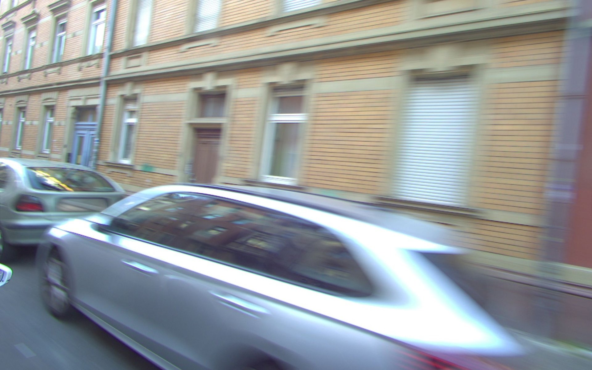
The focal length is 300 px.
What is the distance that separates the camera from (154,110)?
8851 millimetres

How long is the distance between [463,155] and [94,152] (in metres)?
10.9

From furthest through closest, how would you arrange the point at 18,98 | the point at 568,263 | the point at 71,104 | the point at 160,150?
the point at 18,98 → the point at 71,104 → the point at 160,150 → the point at 568,263

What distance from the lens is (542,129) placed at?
13.8 feet

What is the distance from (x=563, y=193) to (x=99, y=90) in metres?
12.7

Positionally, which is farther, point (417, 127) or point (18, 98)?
point (18, 98)

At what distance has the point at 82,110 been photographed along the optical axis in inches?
457

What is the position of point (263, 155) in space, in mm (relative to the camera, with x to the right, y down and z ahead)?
(-756, -807, 6824)

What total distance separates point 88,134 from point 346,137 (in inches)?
407

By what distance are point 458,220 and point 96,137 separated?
1101 cm

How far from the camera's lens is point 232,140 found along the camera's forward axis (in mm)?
7181

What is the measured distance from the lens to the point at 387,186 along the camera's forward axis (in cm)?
522

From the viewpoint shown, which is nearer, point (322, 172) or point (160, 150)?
point (322, 172)

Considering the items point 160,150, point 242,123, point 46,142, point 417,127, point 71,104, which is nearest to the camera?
point 417,127

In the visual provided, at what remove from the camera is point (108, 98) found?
33.5 ft

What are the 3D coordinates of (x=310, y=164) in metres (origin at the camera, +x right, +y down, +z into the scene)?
(0.27, -0.54, 6.04)

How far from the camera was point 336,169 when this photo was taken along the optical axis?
577 centimetres

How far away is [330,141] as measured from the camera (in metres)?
5.85

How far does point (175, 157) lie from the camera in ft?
26.9

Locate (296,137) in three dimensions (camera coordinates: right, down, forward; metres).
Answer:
(-0.02, -1.25, 7.03)

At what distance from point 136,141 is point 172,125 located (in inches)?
65.8

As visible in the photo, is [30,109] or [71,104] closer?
[71,104]

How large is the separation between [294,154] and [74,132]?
32.4 ft
